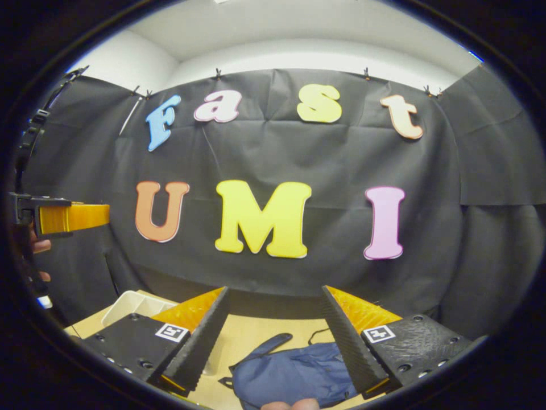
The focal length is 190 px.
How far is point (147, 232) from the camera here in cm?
72.6

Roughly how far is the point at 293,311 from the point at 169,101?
1375 millimetres

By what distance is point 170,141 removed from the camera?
76.5 cm

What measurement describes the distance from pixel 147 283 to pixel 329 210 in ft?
3.073

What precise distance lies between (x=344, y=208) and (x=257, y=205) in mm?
328

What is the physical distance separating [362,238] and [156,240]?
0.877 m

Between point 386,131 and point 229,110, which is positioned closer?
point 386,131

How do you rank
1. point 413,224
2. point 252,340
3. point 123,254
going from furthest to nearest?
point 123,254, point 413,224, point 252,340

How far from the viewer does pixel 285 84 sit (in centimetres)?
76.2

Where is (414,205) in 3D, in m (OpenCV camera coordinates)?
(0.579, -0.014, 0.612)

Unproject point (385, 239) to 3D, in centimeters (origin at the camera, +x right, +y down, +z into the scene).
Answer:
(43.8, 13.9, 62.0)

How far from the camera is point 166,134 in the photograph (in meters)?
0.774

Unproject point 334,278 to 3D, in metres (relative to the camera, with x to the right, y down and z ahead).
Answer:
(0.240, 0.319, 0.649)

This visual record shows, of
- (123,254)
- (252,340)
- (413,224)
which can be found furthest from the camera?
(123,254)

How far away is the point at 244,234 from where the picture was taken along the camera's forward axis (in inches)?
28.19

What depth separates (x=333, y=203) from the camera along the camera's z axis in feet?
2.210

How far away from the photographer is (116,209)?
732mm

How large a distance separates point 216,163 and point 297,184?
0.358 metres

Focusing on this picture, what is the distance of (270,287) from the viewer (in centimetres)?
67.7

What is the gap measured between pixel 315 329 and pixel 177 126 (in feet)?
4.090

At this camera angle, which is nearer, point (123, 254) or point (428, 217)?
point (428, 217)

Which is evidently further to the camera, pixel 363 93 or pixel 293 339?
pixel 363 93

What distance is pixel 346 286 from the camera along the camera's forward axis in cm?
64.4
